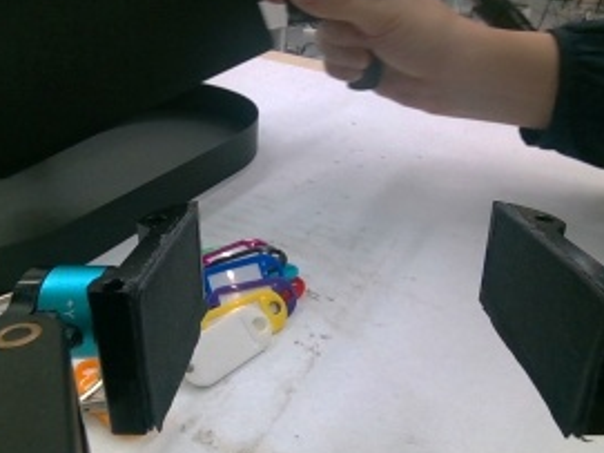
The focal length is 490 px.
For this photo, is pixel x=1, y=253 or pixel x=348, y=449 closer to the camera? Answer: pixel x=348, y=449
Estimate the distance that separates pixel x=348, y=449 and the tags at x=246, y=288. Measure in centimetres. Answer: 9.0 cm
Is the gap between the camera and the tags at x=246, y=288 smaller than 50 cm? Answer: yes
Where along the depth axis is pixel x=393, y=50, counting from the camera (centimetres)? Answer: 31.0 cm
